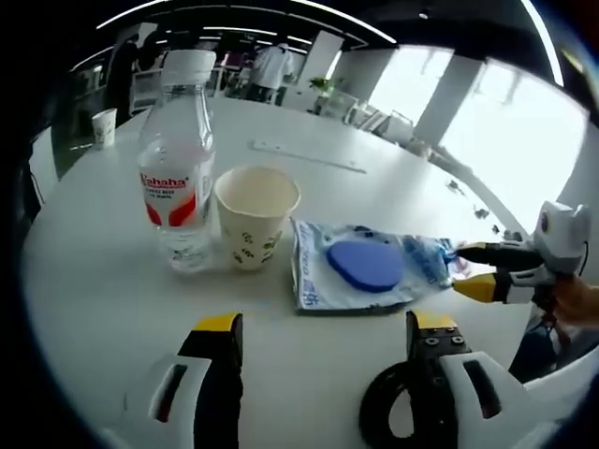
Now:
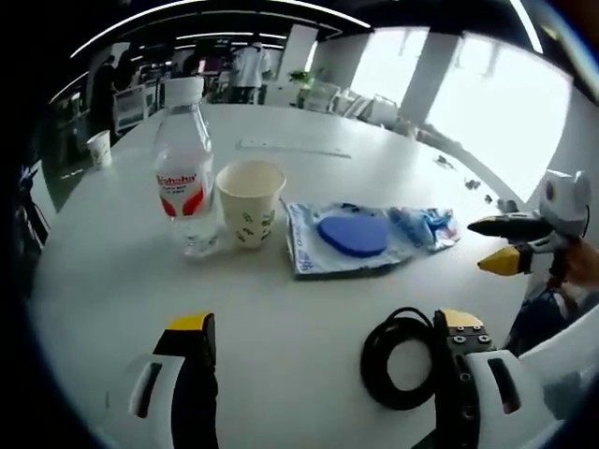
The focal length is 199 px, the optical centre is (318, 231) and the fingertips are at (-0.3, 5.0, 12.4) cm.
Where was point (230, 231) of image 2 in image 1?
[227, 248]
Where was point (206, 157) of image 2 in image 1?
[204, 157]
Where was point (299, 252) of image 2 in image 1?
[304, 282]
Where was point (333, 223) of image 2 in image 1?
[345, 248]
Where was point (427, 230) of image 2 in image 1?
[441, 264]
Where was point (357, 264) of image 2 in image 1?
[367, 301]
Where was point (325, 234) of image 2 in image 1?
[335, 262]
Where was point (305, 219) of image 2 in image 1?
[315, 242]
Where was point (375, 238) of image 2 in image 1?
[388, 271]
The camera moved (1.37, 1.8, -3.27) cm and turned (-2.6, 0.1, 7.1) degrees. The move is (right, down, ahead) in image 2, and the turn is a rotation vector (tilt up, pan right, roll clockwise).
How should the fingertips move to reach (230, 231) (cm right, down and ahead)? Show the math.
Same point in image 1: (227, 248)
Lens distortion: too large to triangulate
Estimated depth ≈ 19.8 cm
Right of the camera ≈ -9.4 cm
Down from the camera ≈ 0.1 cm
Offset = (right, down, depth) - fingertips = (-9.4, 0.1, 19.8) - (-0.3, 5.0, 12.4) = (-9.1, -4.9, 7.4) cm
Would closing now pinch that exact spot? no
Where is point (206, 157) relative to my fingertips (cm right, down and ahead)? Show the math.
Same point in image 1: (204, 157)
Lens distortion: too large to triangulate
Estimated depth ≈ 13.0 cm
Right of the camera ≈ -8.8 cm
Down from the camera ≈ -5.7 cm
Offset = (right, down, depth) - fingertips = (-8.8, -5.7, 13.0) - (-0.3, 5.0, 12.4) = (-8.5, -10.7, 0.6) cm
Would closing now pinch that exact spot? no
